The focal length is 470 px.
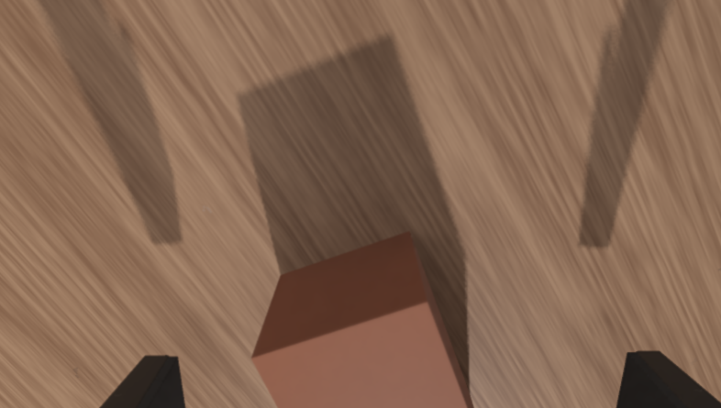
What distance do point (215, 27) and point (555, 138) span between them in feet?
0.29

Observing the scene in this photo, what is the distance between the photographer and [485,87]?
0.379 feet

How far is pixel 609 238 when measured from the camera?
0.13 metres

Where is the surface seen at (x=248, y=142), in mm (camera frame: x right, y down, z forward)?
(-29, -16, 120)

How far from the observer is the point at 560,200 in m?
0.12

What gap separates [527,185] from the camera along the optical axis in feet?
0.41

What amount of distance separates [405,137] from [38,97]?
0.305 feet

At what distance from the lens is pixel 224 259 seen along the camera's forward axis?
5.16 inches

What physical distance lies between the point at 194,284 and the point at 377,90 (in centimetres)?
7.5

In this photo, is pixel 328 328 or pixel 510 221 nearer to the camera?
pixel 328 328

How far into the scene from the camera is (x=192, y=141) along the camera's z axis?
0.12 metres

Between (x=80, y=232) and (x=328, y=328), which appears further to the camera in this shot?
(x=80, y=232)

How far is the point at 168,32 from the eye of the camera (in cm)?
11.1

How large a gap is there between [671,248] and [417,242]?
7.0cm

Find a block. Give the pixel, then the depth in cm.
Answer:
(361, 342), 9.6 cm

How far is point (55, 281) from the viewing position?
0.439 feet

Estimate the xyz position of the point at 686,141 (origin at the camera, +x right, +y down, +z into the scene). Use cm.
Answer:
(8.3, -1.6, 12.0)
